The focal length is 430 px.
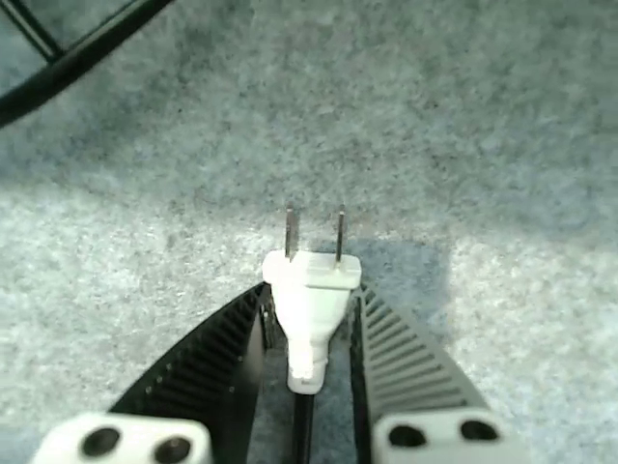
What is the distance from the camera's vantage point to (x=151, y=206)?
4.10 inches

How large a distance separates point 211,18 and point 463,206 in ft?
0.235

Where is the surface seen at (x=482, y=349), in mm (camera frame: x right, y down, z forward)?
(48, 32, 121)

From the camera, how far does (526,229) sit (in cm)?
11.0

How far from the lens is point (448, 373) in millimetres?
88

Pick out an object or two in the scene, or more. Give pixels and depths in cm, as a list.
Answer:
- white two-prong plug (309,296): 10.8 cm

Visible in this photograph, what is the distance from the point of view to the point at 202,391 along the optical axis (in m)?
0.086

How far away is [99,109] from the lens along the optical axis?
97mm

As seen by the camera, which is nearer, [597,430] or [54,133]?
[54,133]

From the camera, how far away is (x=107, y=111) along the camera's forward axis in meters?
0.097

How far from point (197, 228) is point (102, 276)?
0.089 ft

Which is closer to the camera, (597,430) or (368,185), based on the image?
(368,185)

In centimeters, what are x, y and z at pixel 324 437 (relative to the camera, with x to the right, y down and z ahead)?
(0.5, 6.0, 12.9)

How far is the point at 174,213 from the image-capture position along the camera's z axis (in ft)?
0.344

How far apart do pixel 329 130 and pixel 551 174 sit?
0.180 feet

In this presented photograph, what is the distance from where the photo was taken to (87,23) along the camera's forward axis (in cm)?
9.1

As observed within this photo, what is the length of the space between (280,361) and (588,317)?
0.277 ft
